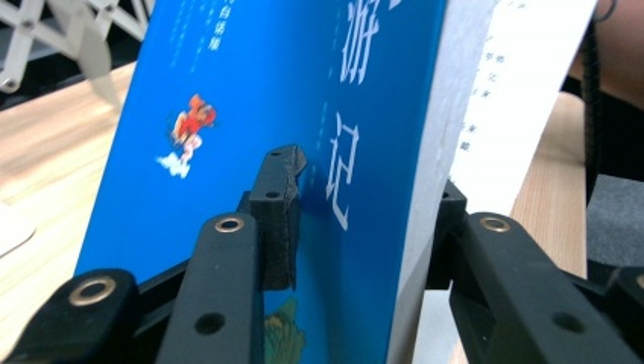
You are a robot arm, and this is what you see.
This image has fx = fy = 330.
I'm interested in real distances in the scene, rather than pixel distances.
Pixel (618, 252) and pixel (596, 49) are 93.8 cm apart.
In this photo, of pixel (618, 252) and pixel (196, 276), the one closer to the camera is pixel (196, 276).
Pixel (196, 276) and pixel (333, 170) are 5.5 cm apart.
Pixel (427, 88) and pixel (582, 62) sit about 29.6 cm from each other.
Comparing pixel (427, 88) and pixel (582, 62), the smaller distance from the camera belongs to pixel (427, 88).
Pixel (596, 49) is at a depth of 25.9 cm.
